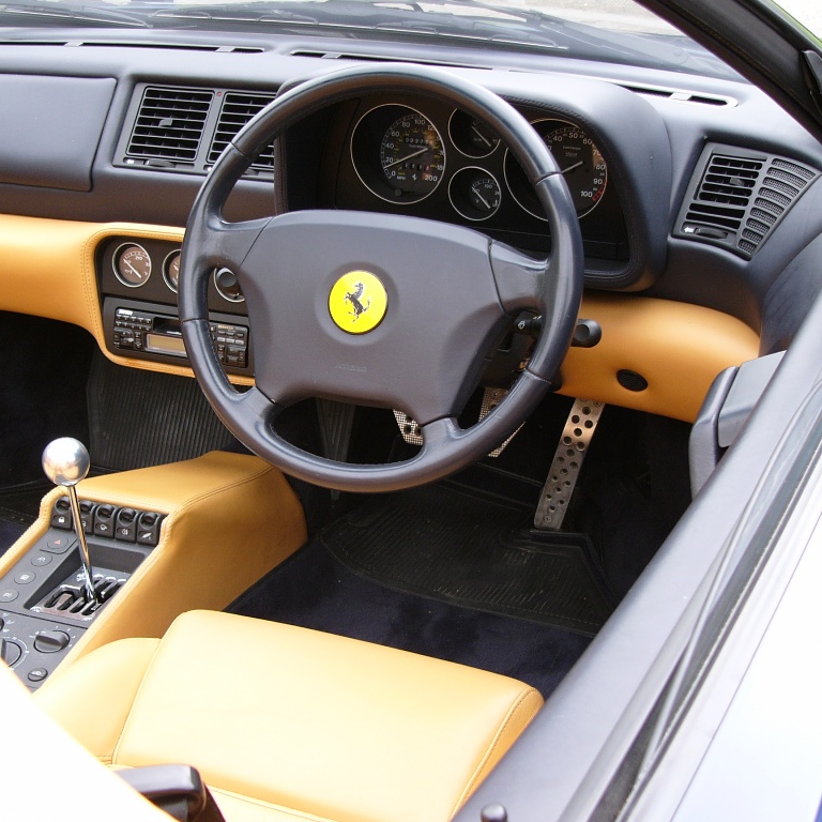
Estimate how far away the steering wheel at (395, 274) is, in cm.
141.1
